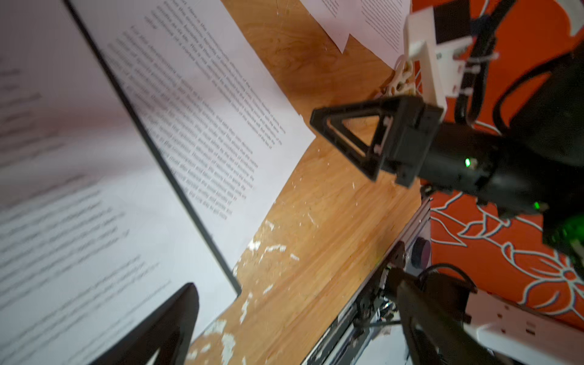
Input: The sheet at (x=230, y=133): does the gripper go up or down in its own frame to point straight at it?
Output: Up.
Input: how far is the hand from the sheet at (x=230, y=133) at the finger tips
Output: Roughly 14.7 centimeters.
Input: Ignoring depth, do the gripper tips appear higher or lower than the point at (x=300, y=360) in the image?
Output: Higher.
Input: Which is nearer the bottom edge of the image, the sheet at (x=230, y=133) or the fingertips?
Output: The fingertips.
